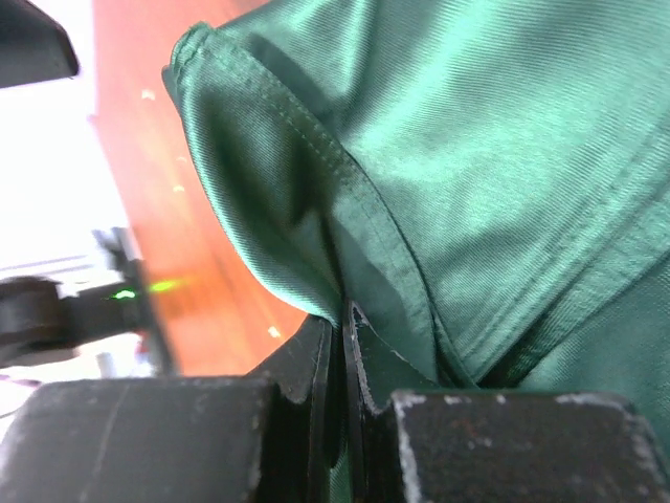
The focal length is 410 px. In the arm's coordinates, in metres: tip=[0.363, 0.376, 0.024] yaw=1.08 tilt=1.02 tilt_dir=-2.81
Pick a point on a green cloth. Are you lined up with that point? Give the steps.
Green cloth: pixel (447, 162)
Going straight down, the gripper lands at: (360, 301)
Offset right in the picture ≈ 0.038 m
Offset up in the picture ≈ 0.051 m
Picture right, in the arm's axes = (cos(yaw), sin(yaw)) = (cos(1.08), sin(1.08)) = (0.471, 0.882)
Picture up, in the arm's axes = (-sin(yaw), cos(yaw)) = (-0.882, 0.471)
Move = offset right × picture right + offset up × picture up = 0.038 × (0.471, 0.882) + 0.051 × (-0.882, 0.471) = (-0.027, 0.058) m
New position = tip + move = (0.363, 0.376) + (-0.027, 0.058) = (0.336, 0.434) m
Distance to move = √((-0.027)² + 0.058²) = 0.064 m
Lined up (within 0.02 m)? 0.064 ≥ 0.02, so no
